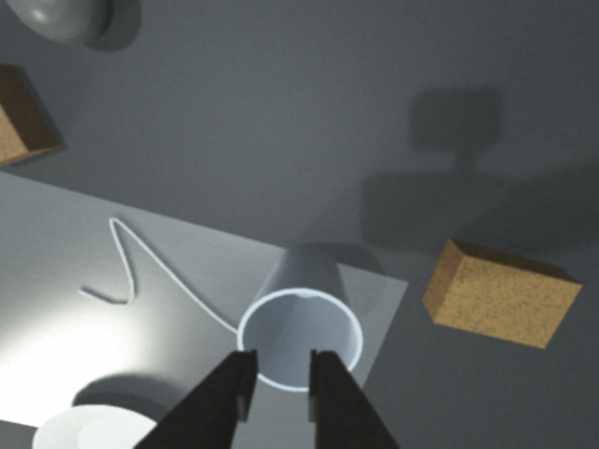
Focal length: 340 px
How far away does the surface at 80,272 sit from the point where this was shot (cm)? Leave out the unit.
32.6

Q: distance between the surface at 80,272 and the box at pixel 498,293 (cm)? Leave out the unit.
36.6

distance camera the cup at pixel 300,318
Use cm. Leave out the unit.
29.1

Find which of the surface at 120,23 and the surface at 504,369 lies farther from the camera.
surface at 504,369

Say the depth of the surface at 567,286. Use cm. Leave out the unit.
25.9

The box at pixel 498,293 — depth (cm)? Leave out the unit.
26.6

